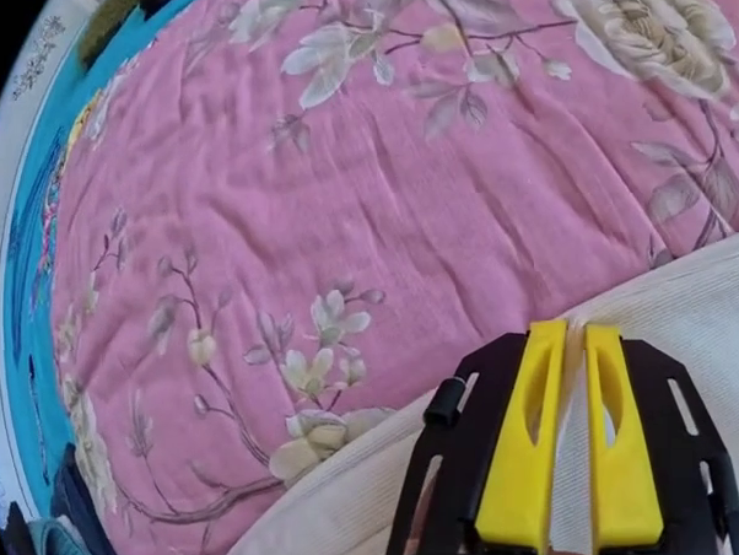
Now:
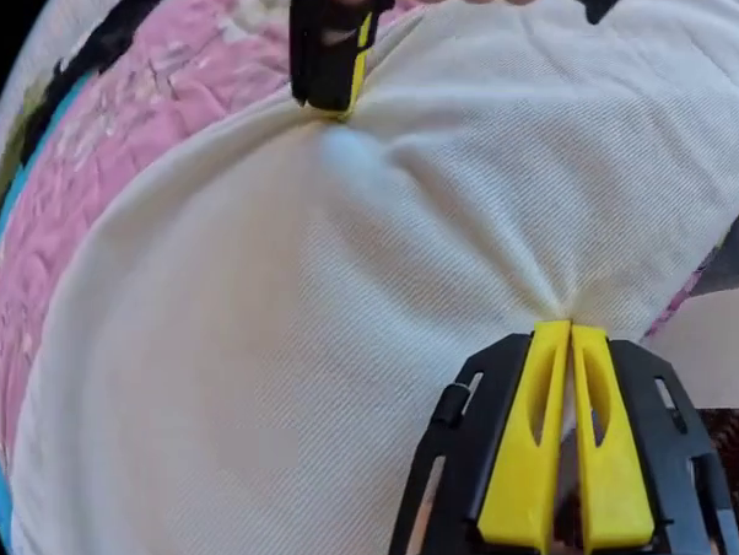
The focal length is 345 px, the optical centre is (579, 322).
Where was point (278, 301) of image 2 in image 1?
out of view
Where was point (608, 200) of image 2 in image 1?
out of view
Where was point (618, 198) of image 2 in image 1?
out of view
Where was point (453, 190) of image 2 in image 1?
out of view
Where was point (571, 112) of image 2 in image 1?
out of view
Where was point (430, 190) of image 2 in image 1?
out of view
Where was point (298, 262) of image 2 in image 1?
out of view
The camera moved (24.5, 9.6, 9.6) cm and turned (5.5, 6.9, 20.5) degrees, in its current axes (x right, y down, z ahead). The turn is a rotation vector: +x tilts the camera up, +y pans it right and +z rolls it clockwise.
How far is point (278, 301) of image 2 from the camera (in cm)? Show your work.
Match in image 1: out of view, so can't triangulate
Estimated depth: about 10.2 cm
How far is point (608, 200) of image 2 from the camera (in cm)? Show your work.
Match in image 1: out of view, so can't triangulate
Estimated depth: about 15.7 cm
